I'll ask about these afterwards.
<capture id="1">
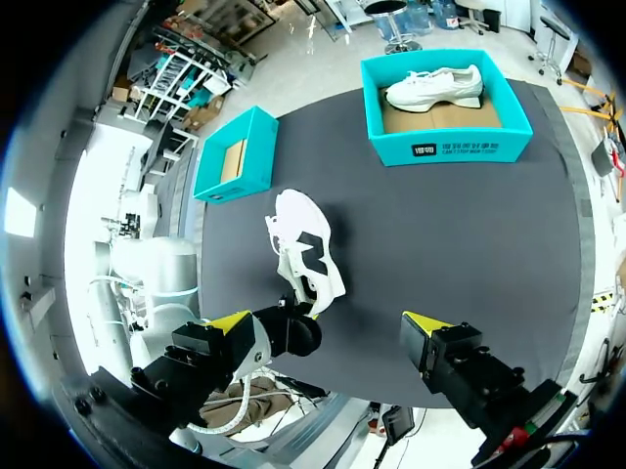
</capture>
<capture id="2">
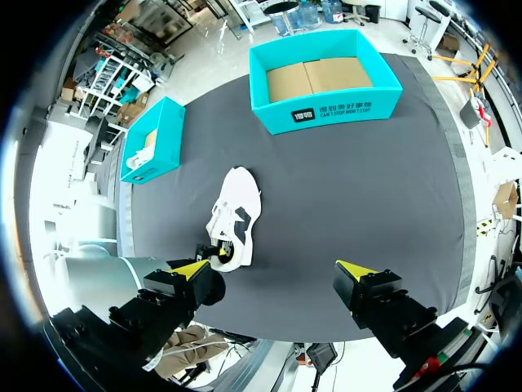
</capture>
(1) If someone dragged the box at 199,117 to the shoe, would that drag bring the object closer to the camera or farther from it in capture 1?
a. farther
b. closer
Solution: b.
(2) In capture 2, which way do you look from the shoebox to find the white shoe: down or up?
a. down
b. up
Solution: a.
